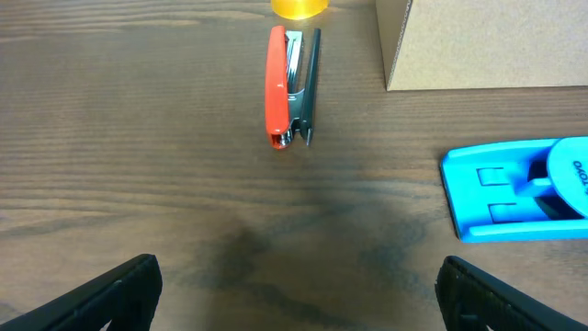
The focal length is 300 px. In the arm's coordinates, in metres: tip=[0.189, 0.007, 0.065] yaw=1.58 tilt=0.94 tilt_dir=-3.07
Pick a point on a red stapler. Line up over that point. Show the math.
Red stapler: pixel (288, 104)
Where the gripper would land: (305, 292)
Gap right in the picture ≈ -0.009 m
Gap up in the picture ≈ 0.115 m
Picture right, in the arm's axes = (cos(yaw), sin(yaw)) = (cos(1.58), sin(1.58)) = (-0.009, 1.000)
Picture up, in the arm's axes = (-sin(yaw), cos(yaw)) = (-1.000, -0.009)
Move = gap right · picture right + gap up · picture up = -0.009 · (-0.009, 1.000) + 0.115 · (-1.000, -0.009) = (-0.115, -0.010) m
Target = tip + move = (0.189, 0.007) + (-0.115, -0.010) = (0.074, -0.003) m
Length of the move = √((-0.115)² + (-0.010)²) = 0.115 m
Lined up already (within 0.02 m)? 0.115 ≥ 0.02, so no
